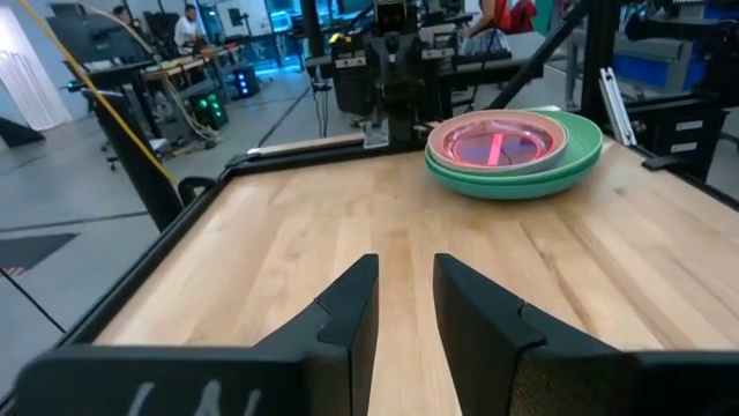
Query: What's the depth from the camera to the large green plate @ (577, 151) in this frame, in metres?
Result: about 0.517 m
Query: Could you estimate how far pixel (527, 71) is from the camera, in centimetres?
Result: about 68.7 cm
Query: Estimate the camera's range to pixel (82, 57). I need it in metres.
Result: about 4.488 m
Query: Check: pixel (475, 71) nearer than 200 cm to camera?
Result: yes
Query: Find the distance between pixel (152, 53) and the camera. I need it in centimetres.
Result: about 477.9 cm
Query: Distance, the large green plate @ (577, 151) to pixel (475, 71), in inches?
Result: about 29.6 in
